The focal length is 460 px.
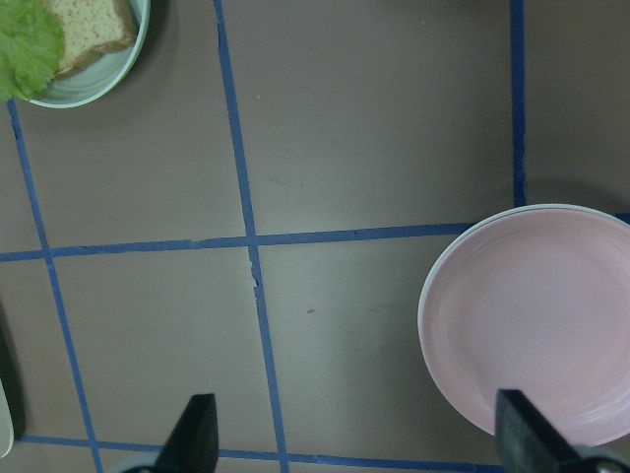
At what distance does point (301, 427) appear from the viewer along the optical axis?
1.579ft

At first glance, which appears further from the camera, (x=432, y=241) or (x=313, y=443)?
(x=313, y=443)

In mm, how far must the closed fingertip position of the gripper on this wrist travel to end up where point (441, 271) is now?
241

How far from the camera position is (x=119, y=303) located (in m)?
0.497

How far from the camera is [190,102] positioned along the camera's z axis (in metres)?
0.426

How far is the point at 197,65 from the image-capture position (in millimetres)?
417

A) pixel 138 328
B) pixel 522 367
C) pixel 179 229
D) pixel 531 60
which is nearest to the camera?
pixel 531 60

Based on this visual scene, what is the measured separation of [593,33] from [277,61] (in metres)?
0.250

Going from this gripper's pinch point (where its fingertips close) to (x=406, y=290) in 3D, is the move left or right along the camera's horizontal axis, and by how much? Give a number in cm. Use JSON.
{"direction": "right", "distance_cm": 6.9}

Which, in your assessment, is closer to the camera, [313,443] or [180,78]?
[180,78]

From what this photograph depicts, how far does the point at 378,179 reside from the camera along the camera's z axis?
1.325 ft

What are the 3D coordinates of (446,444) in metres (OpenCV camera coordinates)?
(0.127, 0.203, 0.448)

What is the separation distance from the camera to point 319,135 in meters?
0.407

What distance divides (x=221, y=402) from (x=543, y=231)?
364 millimetres

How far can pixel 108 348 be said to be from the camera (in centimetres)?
51.4

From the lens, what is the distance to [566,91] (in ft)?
1.164

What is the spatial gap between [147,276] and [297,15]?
0.296 metres

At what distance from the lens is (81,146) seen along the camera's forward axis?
1.522ft

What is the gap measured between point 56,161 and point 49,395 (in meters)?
0.287

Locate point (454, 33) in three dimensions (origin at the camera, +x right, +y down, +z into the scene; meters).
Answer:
(0.109, -0.163, 0.363)

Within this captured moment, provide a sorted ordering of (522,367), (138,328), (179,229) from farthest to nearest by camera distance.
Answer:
(138,328)
(179,229)
(522,367)

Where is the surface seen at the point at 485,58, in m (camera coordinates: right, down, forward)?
(0.133, -0.143, 0.362)

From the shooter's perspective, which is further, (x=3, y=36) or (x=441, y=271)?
(x=3, y=36)

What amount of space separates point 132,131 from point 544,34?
37.2cm

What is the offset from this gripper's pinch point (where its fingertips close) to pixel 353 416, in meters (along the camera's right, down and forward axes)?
(0.024, 0.123, 0.304)

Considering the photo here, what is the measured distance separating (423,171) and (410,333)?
0.497ft

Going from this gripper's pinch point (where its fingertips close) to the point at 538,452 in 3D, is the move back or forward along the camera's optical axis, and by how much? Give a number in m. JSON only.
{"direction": "back", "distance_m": 0.043}
